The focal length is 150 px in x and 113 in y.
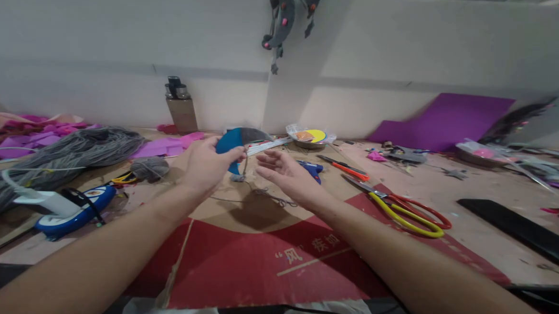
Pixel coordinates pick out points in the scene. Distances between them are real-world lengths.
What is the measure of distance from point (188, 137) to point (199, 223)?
41.4 centimetres

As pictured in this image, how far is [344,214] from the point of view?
207mm

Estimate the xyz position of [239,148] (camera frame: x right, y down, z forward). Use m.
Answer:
(-0.066, -0.018, 0.243)

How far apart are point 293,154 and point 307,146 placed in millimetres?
84

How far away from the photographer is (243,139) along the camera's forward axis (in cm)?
24.8

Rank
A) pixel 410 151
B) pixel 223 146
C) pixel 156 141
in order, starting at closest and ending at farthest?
1. pixel 223 146
2. pixel 156 141
3. pixel 410 151

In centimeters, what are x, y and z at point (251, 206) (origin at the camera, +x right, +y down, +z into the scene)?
(-5.5, 12.6, 28.3)

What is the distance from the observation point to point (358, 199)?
1.232 feet

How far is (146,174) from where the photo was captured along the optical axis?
0.897ft

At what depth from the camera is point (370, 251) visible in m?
0.203

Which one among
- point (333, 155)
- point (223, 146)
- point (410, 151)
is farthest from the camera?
point (410, 151)

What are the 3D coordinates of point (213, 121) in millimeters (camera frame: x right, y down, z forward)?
(-283, -204, 621)

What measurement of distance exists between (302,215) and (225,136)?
0.235m

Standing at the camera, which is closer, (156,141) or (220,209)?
(220,209)

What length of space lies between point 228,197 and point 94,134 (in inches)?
21.00

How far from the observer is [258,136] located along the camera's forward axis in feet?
0.836

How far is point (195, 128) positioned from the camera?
569 millimetres

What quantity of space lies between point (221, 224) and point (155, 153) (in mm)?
354

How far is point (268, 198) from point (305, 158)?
25.4cm

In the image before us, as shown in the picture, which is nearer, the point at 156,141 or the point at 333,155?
the point at 156,141

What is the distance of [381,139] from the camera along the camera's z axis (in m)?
0.759

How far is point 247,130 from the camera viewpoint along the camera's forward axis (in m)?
0.242

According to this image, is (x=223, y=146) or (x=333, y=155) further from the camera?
(x=333, y=155)
